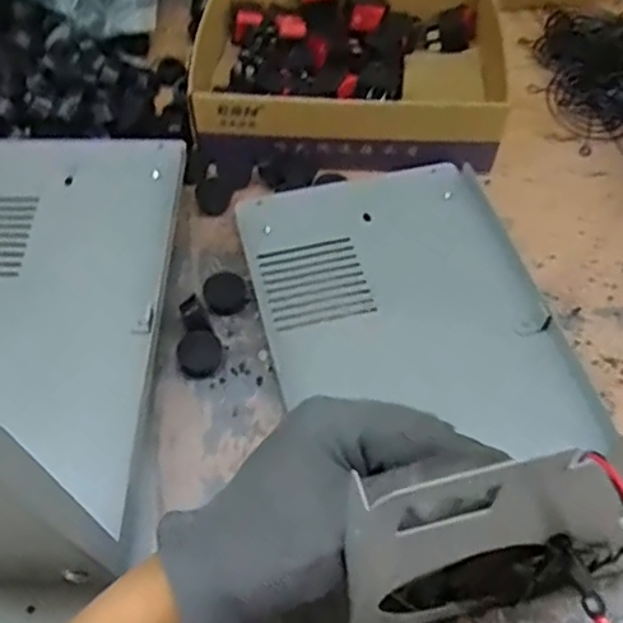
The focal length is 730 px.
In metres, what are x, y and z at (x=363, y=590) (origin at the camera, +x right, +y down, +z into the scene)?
(0.019, 0.101, 0.265)

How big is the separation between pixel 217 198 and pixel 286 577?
28.9 centimetres

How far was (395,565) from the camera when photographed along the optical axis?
261 millimetres

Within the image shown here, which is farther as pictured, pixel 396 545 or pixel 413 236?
pixel 413 236

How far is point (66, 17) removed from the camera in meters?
0.550

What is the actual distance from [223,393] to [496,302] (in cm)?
16.2

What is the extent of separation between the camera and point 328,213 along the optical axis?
1.533 ft

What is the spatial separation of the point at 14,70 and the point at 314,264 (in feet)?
0.862

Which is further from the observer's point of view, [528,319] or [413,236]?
[413,236]

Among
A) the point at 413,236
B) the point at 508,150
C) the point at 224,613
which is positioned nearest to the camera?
the point at 224,613

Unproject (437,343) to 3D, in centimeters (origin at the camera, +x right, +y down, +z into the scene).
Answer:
(7.0, 1.8, 40.8)

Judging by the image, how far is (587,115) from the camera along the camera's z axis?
20.64 inches

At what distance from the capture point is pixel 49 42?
1.804 feet

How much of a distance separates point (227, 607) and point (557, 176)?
369 mm

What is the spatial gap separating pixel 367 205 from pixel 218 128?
4.41 inches

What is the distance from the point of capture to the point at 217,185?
490 millimetres

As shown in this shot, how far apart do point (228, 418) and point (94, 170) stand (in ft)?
0.610

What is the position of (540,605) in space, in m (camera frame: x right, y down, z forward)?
(0.106, 0.137, 0.343)

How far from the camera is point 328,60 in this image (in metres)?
0.542

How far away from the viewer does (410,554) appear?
0.855 feet

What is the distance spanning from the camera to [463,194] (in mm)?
468

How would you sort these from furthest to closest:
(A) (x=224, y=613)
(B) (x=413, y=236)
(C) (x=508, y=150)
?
(C) (x=508, y=150)
(B) (x=413, y=236)
(A) (x=224, y=613)
